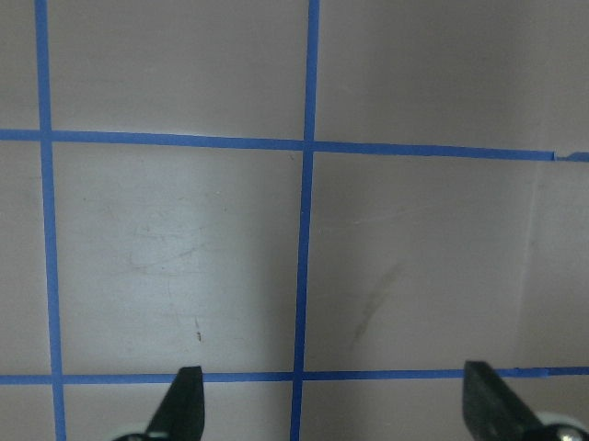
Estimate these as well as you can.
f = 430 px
Pixel <548, 325> and pixel <191, 282>: distance in mm?
Answer:
Estimated: 392mm.
Estimate the distance from the camera to pixel <548, 325>. Give it in mm.
Answer:
The depth is 472mm.
Say the depth of pixel <323, 178>. Give it in mm.
Answer:
Close to 421mm.
From pixel <121, 282>, how far is pixel <323, 178> in mm?
Answer:
The distance is about 224mm.
What's the depth of pixel <62, 51> in this frame in mm?
Answer:
Approximately 380mm.
From this vantage point, how far off is pixel <421, 155> in mm?
Answer:
That's 428mm.
